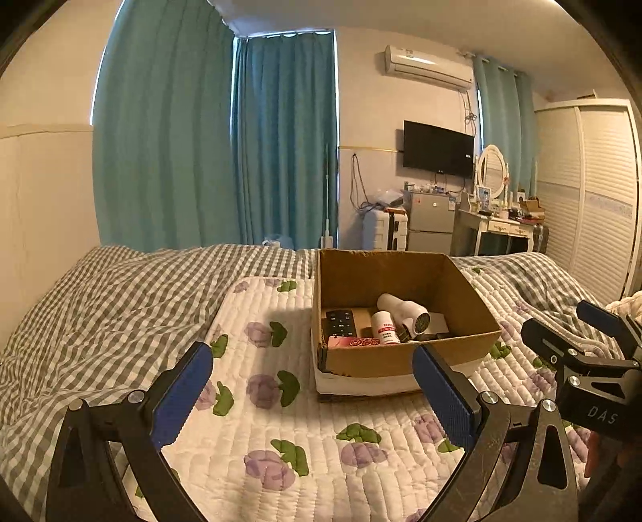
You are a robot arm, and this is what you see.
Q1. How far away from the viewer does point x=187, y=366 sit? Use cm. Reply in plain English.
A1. The estimated depth of point x=187, y=366 from the camera is 8.1 cm.

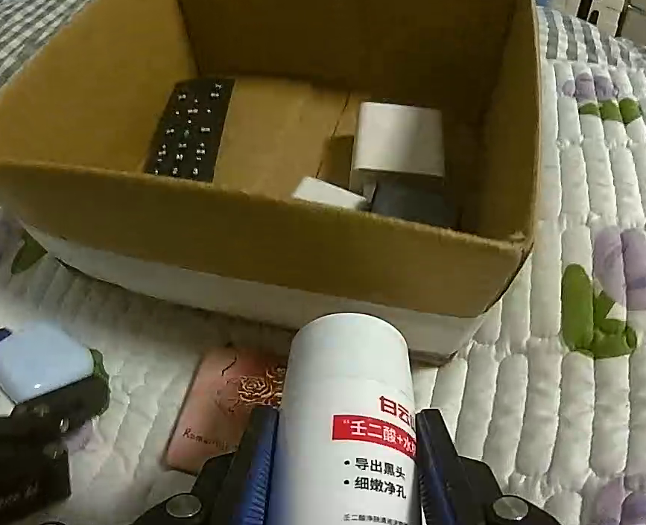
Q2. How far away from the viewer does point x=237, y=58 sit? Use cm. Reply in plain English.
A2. The estimated depth of point x=237, y=58 from the camera is 29.9 cm.

